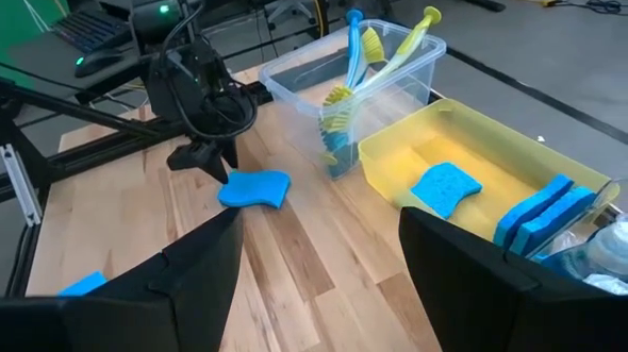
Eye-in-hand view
Operator: Is the bottle at (598, 257) beyond where the jaws end up after a 5 centimetres advance along their pointing direction? (Y/N)
Robot: Y
Operator: Horizontal alignment with the blue sponge at (447, 185) requires moving which way, left or right?
Robot: The answer is right.
Operator: In gripper-forward terms, how far away is the blue sponge at (447, 185) from the tips? Measure in centimetres. No need to be exact.
Robot: 34 centimetres along the approach axis.
Operator: If the end effector should aim straight at the bottle at (598, 257), what in-plane move is needed? Measure in centimetres. No need to be exact.
Robot: Needs 21 centimetres right and 10 centimetres down to point at the bottle at (598, 257).
